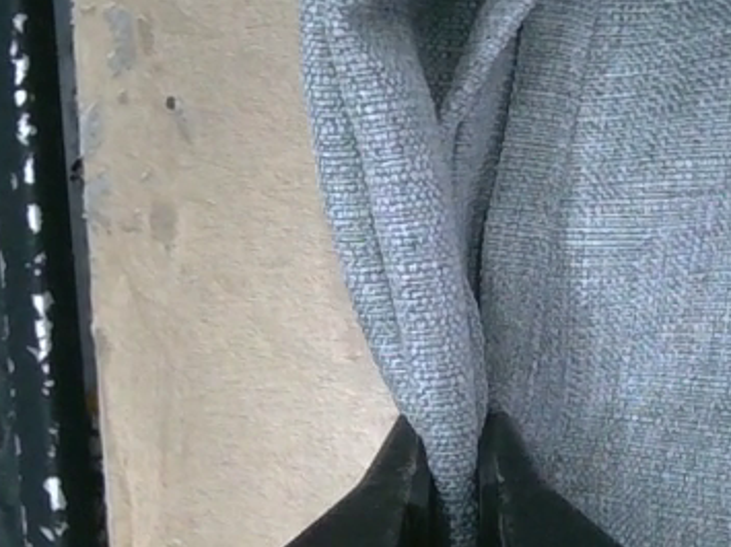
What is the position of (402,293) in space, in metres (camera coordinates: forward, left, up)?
(0.116, -0.005, -0.003)

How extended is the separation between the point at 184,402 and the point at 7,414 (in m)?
0.042

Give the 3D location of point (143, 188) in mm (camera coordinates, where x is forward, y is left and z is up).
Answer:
(183, 43, 16)

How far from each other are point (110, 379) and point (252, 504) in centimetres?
4.0

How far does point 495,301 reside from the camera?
0.143 meters

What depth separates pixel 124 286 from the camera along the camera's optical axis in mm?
186

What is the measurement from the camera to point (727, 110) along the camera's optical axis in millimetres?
127

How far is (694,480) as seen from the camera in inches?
5.20

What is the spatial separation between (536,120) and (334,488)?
7.9cm

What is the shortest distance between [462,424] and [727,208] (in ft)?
0.167

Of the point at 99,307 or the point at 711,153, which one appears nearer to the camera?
the point at 711,153

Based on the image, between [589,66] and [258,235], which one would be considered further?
[258,235]

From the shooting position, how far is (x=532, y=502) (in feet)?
0.323

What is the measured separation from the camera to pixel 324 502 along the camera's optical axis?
171 mm

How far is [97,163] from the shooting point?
186 millimetres

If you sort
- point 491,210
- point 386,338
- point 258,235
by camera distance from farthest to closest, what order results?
point 258,235 → point 491,210 → point 386,338

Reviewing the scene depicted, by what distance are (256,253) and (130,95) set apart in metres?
0.040

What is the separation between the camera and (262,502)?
6.96 inches

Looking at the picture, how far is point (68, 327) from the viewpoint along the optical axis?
0.191 meters

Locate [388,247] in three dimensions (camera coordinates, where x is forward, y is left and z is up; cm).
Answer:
(11.7, -0.3, 0.3)

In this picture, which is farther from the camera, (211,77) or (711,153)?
(211,77)

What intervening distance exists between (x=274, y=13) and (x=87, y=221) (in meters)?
0.057

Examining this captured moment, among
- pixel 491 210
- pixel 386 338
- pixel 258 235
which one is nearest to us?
pixel 386 338
